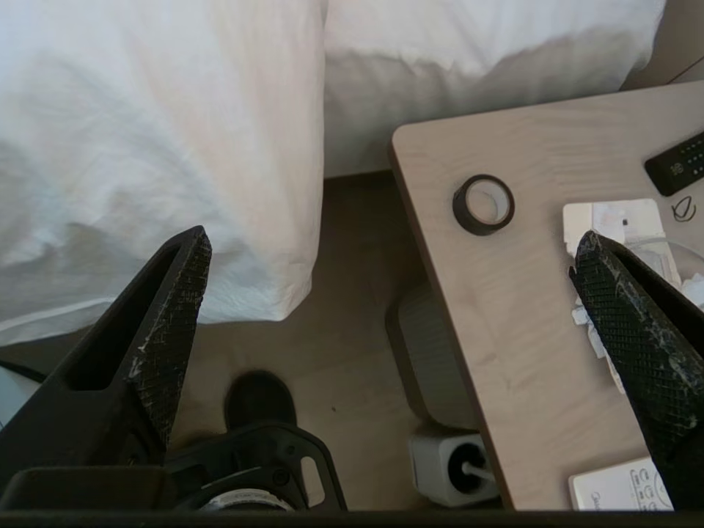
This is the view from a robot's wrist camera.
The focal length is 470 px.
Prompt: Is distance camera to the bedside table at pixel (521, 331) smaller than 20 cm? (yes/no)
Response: No.

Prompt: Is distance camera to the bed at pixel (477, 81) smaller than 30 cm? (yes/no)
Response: No.

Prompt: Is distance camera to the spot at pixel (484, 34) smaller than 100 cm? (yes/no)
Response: Yes.

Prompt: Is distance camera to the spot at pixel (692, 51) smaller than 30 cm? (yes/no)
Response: No.

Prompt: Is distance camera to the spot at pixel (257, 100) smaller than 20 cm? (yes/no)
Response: No.

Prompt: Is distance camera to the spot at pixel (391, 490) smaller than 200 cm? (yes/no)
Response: Yes.

